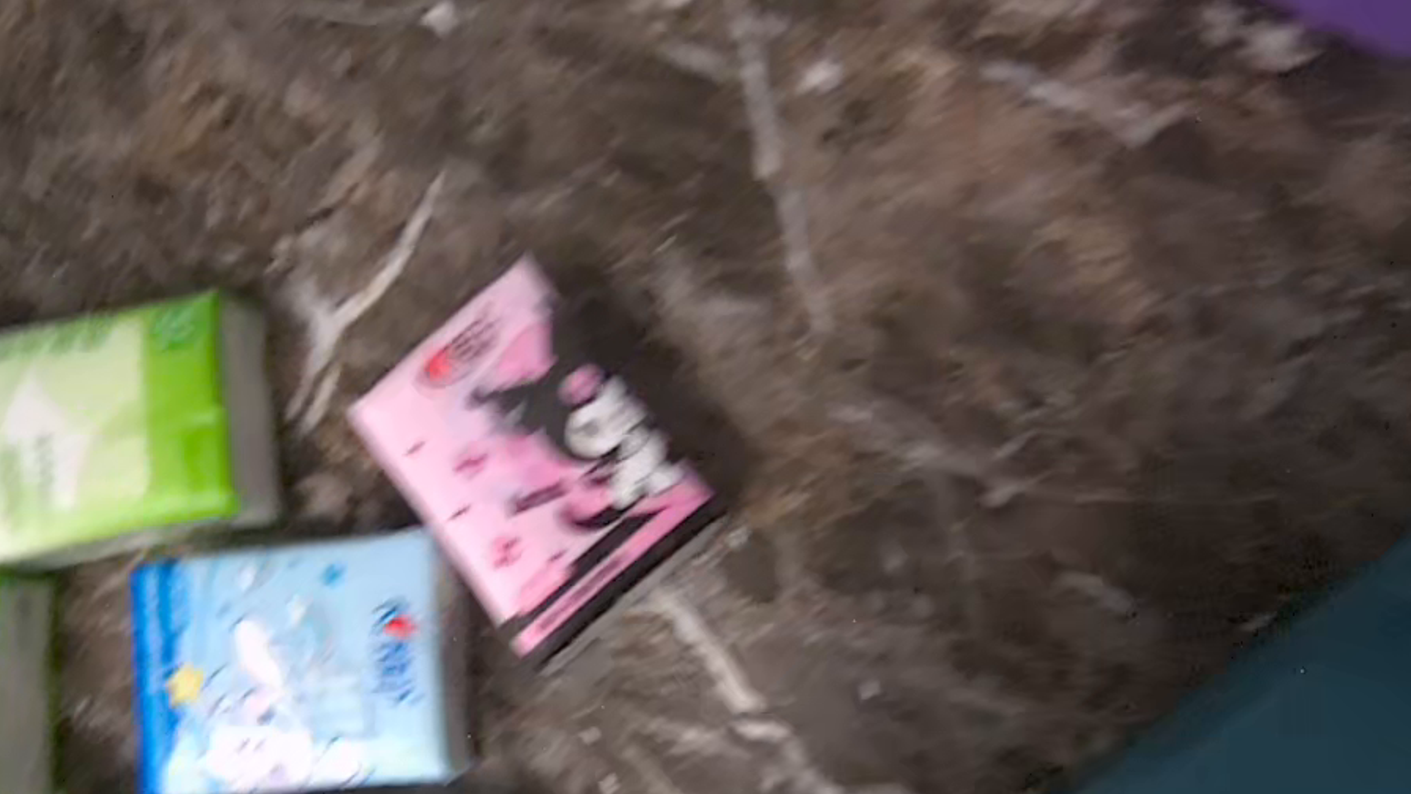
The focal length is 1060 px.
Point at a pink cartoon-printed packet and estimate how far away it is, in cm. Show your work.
Pixel: (509, 434)
Edge pixels: (431, 336), (628, 588)
Size in pixels = √((628 - 431)² + (588 - 336)²) = 320 px
Real size ≈ 7.0 cm
Distance from the camera = focal length · real size / size in pixels = 1060 · 7.0 / 320 = 23.2 cm
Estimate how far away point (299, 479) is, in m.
0.270
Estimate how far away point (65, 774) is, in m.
0.268
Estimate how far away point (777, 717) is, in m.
0.253
